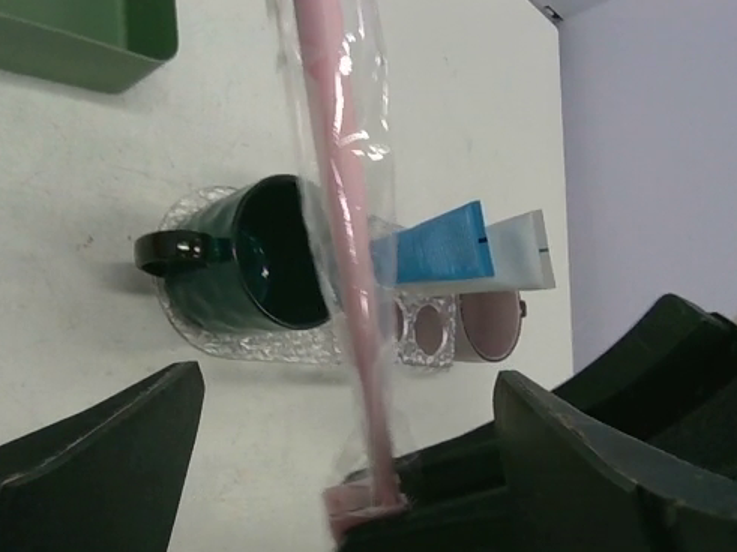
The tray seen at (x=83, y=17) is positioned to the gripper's left.
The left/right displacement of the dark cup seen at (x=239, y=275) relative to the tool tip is 0.061 meters to the left.
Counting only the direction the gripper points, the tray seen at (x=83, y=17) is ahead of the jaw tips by 0.265 meters.
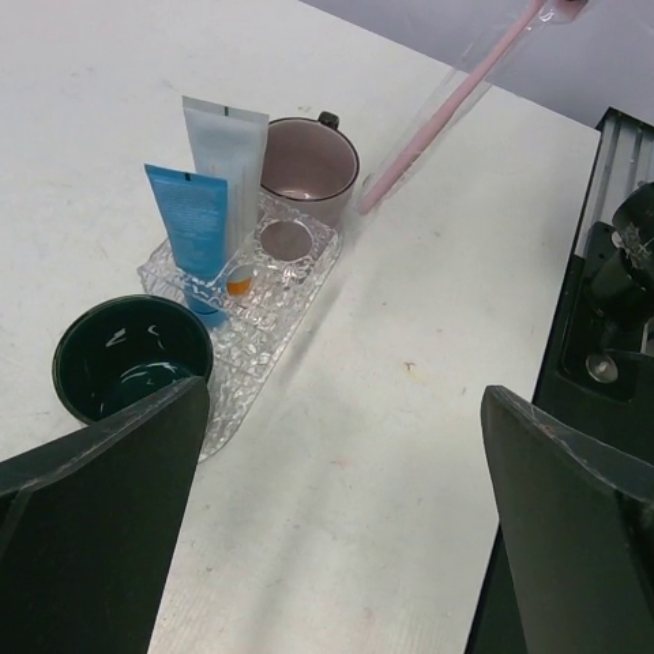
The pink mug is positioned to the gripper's left.
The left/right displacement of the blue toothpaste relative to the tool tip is 0.094 meters to the left.
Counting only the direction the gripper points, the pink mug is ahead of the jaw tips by 0.323 meters.
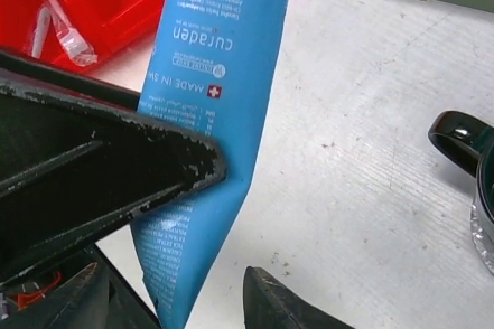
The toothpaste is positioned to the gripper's right.
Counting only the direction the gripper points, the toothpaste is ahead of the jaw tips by 0.024 meters.
